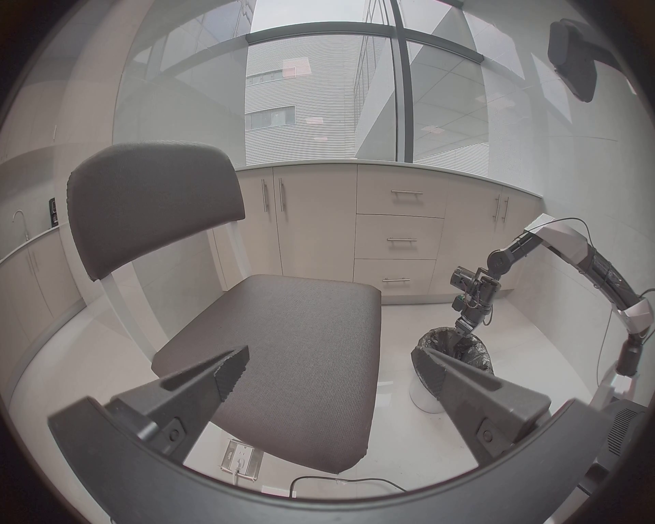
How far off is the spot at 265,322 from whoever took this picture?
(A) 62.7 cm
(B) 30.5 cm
(B)
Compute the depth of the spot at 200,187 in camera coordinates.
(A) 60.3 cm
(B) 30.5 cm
(B)
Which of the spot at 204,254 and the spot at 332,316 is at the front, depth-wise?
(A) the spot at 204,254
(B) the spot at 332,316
(B)
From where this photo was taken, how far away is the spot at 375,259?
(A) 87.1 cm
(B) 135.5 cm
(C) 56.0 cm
(A)
